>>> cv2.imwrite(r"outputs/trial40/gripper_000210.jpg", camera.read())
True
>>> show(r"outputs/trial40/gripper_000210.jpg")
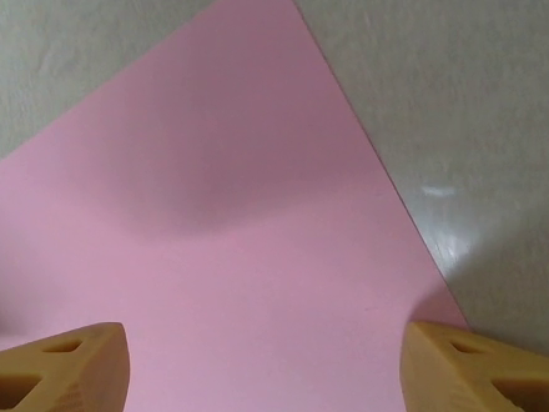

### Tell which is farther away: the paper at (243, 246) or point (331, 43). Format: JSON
{"result": "paper at (243, 246)"}

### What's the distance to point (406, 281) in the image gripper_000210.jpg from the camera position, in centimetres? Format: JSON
{"result_cm": 8.9}

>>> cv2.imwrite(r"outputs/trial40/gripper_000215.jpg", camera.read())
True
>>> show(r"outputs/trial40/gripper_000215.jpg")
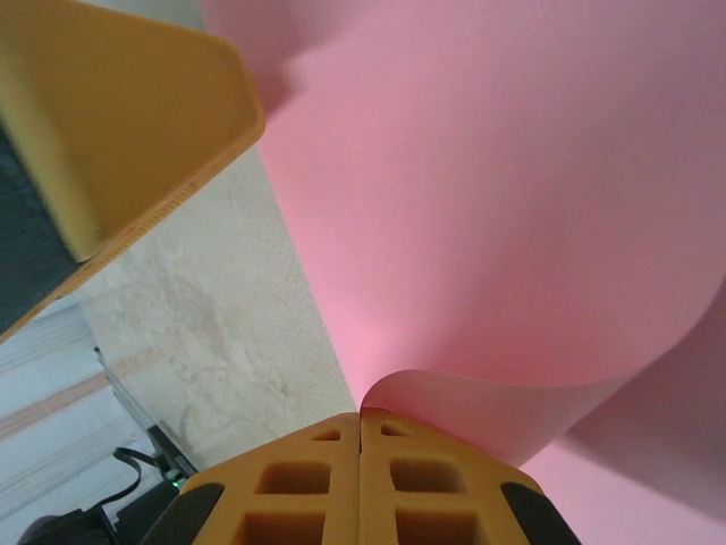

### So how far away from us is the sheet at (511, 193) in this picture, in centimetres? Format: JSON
{"result_cm": 7.6}

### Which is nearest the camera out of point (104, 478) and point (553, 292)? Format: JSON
{"result": "point (553, 292)"}

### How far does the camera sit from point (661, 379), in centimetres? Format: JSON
{"result_cm": 6.9}

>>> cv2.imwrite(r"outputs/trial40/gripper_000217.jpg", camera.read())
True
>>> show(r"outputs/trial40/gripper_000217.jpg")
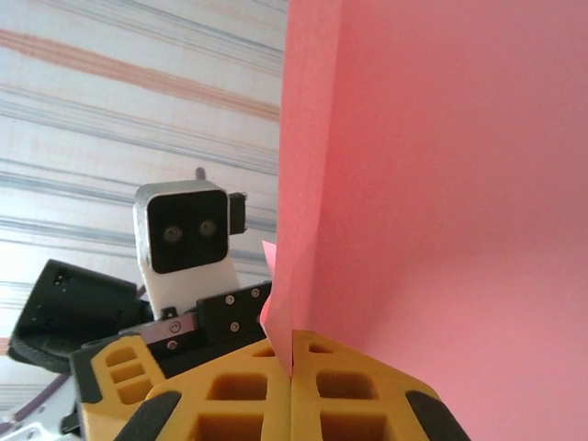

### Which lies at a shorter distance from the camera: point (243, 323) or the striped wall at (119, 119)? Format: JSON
{"result": "point (243, 323)"}

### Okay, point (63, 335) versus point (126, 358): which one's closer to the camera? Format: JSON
{"result": "point (126, 358)"}

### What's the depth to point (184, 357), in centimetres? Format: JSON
{"result_cm": 17.9}

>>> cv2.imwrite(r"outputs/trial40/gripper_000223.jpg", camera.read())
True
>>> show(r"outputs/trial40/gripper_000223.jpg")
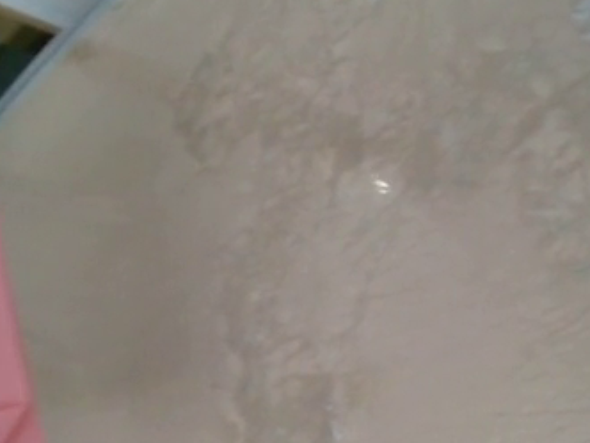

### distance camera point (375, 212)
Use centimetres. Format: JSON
{"result_cm": 32.8}

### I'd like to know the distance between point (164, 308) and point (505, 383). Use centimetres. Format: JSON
{"result_cm": 24.4}

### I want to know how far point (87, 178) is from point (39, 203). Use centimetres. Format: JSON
{"result_cm": 8.7}

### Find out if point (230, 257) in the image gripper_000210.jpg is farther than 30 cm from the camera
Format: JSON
{"result": false}

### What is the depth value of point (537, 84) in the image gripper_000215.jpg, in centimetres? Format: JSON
{"result_cm": 6.5}

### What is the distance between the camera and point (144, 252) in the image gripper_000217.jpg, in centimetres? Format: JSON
{"result_cm": 17.9}

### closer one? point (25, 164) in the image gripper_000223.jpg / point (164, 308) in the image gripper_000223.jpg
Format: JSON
{"result": "point (164, 308) in the image gripper_000223.jpg"}

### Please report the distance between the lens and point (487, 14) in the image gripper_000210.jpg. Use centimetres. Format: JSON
{"result_cm": 6.2}

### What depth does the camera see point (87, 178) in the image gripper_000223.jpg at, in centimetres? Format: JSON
{"result_cm": 55.6}

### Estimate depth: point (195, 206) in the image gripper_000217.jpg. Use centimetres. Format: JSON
{"result_cm": 18.1}

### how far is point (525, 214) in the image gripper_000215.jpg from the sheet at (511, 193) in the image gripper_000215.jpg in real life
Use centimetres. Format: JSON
{"result_cm": 0.4}

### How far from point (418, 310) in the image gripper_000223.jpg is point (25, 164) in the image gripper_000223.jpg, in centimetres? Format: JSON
{"result_cm": 47.6}

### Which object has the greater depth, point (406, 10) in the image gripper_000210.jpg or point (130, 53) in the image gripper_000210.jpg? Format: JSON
{"result": "point (130, 53) in the image gripper_000210.jpg"}

